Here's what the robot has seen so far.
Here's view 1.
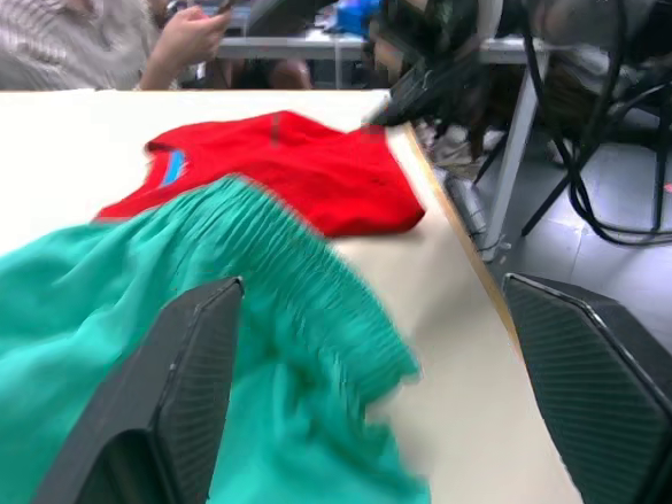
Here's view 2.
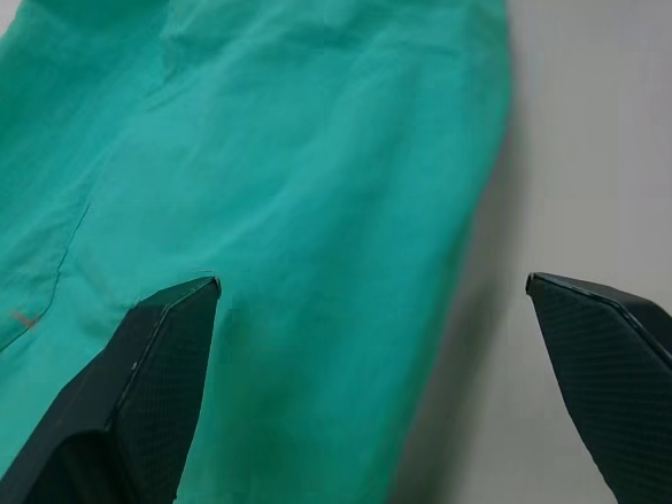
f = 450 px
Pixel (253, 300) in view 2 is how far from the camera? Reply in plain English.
Pixel (253, 300) in view 2 has a depth from the camera of 0.102 m.
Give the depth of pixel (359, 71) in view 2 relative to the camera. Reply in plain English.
The photo places pixel (359, 71) in view 2 at a depth of 0.126 m.
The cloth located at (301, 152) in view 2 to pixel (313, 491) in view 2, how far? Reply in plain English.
Measured point to point, the cloth located at (301, 152) in view 2 and pixel (313, 491) in view 2 are 0.081 m apart.
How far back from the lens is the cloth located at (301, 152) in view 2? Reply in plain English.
Looking through the camera, the cloth located at (301, 152) in view 2 is about 0.121 m away.
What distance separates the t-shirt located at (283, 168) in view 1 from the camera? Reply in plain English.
In camera coordinates, the t-shirt located at (283, 168) in view 1 has a depth of 0.388 m.
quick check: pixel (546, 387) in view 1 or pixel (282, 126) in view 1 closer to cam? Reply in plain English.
Of pixel (546, 387) in view 1 and pixel (282, 126) in view 1, the lower depth value goes to pixel (546, 387) in view 1.
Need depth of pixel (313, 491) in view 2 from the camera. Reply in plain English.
From where the picture was taken, pixel (313, 491) in view 2 is about 0.090 m away.
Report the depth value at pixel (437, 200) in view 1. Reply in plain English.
Pixel (437, 200) in view 1 sits 0.394 m from the camera.
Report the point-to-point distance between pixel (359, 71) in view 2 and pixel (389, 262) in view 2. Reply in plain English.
As the crow flies, pixel (359, 71) in view 2 to pixel (389, 262) in view 2 is 0.058 m.
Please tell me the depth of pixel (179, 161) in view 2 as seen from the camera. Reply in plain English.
Pixel (179, 161) in view 2 appears at a camera distance of 0.146 m.
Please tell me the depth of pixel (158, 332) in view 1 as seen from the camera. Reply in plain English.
The distance from the camera to pixel (158, 332) in view 1 is 0.072 m.
